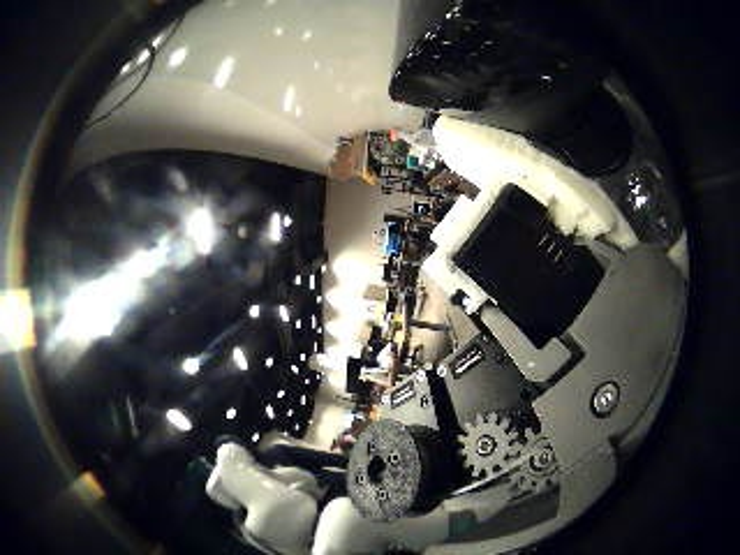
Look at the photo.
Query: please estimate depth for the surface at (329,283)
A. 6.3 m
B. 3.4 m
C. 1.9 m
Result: A
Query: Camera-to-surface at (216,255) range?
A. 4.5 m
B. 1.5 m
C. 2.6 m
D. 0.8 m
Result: C
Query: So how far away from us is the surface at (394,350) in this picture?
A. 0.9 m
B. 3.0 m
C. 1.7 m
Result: C
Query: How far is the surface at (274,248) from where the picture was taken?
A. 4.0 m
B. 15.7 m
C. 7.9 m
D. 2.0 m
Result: A
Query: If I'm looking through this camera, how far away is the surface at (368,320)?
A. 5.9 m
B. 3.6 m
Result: A
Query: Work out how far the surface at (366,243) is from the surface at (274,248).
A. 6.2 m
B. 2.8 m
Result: B
